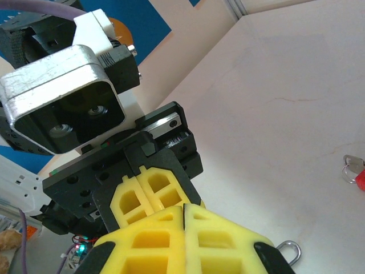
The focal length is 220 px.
[request] Is the red padlock @ x=360, y=181 leftward or rightward of the gripper?
[reply] right
[request] How far from the camera would you say the red padlock @ x=360, y=181 is, in centimeters?
[reply] 23.0 cm
